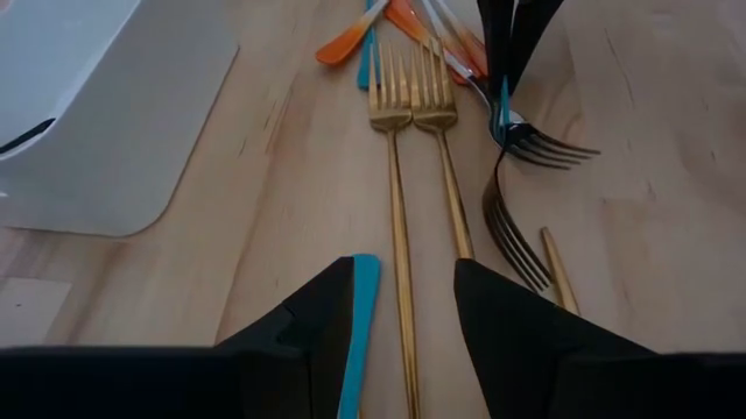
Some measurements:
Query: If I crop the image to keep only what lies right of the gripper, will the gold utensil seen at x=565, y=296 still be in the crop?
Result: yes
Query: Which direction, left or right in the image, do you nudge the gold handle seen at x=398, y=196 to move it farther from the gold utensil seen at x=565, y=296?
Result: left
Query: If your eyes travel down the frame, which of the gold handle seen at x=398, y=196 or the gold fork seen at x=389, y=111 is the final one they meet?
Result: the gold handle
